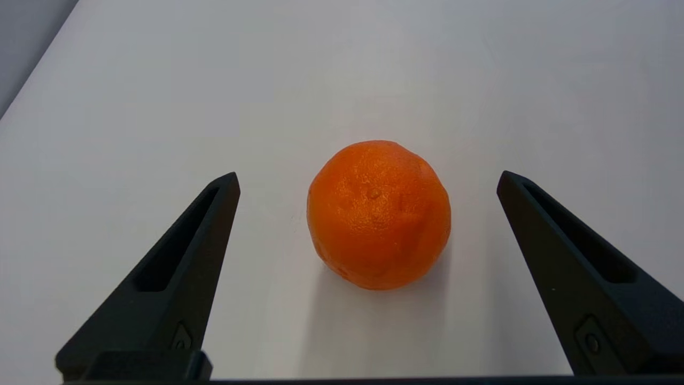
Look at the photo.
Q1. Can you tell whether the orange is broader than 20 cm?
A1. no

